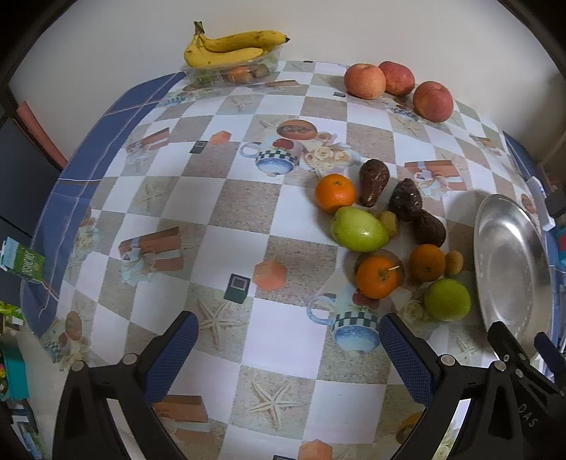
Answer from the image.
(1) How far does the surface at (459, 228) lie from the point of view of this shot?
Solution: Around 20.1 centimeters.
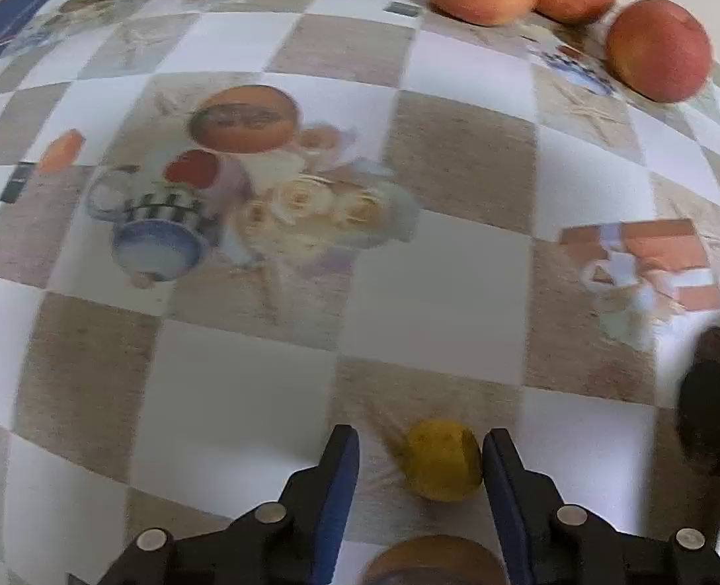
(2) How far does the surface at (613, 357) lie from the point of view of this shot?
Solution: Around 13.7 centimeters.
